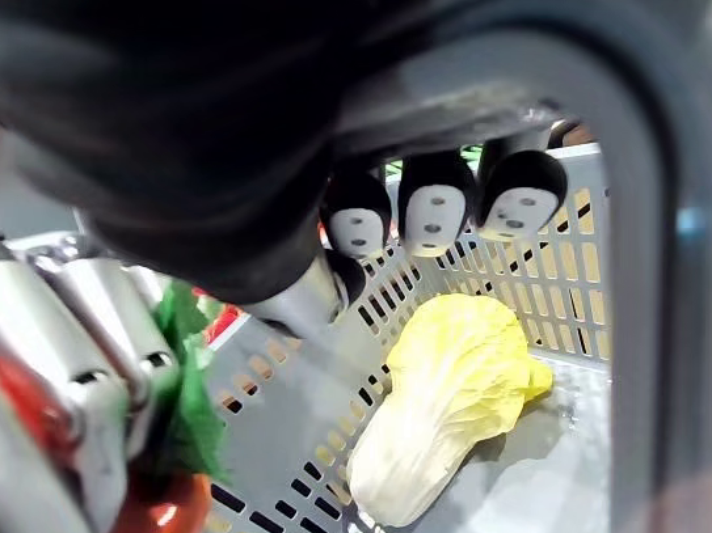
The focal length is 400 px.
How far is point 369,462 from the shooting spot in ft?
0.846

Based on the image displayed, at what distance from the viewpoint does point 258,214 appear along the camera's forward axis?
66 millimetres

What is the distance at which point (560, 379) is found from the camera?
0.290 meters

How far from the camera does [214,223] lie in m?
0.064

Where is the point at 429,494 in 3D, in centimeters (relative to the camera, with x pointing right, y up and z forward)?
(4.7, -14.7, 25.4)

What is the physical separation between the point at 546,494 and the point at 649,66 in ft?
0.928

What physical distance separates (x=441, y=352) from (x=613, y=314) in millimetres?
225

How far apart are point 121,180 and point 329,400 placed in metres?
0.245

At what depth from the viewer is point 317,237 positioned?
0.085 m

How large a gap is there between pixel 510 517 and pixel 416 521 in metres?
0.063

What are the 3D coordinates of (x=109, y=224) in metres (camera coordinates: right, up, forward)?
(-0.040, 0.007, 0.064)

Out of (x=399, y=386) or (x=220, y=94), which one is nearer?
(x=220, y=94)

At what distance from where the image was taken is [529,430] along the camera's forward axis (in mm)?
279

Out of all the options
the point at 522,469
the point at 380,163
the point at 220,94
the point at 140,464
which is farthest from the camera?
the point at 522,469

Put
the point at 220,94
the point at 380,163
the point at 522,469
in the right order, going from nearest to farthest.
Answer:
1. the point at 220,94
2. the point at 380,163
3. the point at 522,469

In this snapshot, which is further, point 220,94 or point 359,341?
point 359,341

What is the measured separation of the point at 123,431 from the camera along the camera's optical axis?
10.6 centimetres

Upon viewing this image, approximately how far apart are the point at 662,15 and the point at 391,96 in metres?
0.034

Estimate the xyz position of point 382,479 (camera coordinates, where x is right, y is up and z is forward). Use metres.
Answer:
(0.017, -0.135, 0.250)

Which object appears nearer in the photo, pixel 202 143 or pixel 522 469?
pixel 202 143

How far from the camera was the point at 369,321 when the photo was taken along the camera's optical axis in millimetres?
309

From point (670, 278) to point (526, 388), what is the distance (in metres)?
0.246

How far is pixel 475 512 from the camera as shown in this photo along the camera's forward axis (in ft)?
0.863
